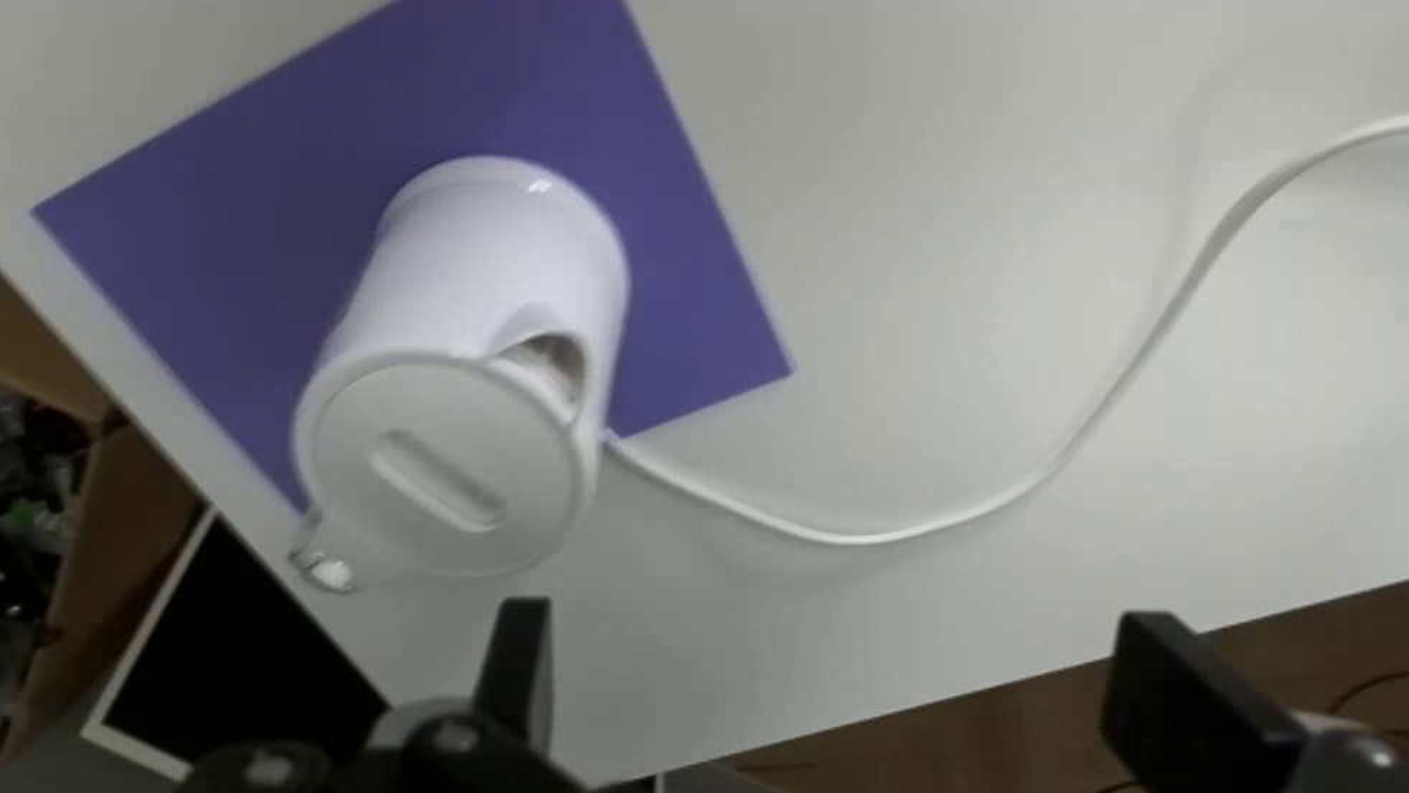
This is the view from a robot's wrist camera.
In a per-half count of items, which half's total, right or left, does the squat white cylindrical electric kettle not add to? right
Measured horizontally, which side edge of the photo is a shorter distance from the squat white cylindrical electric kettle: right or left? left
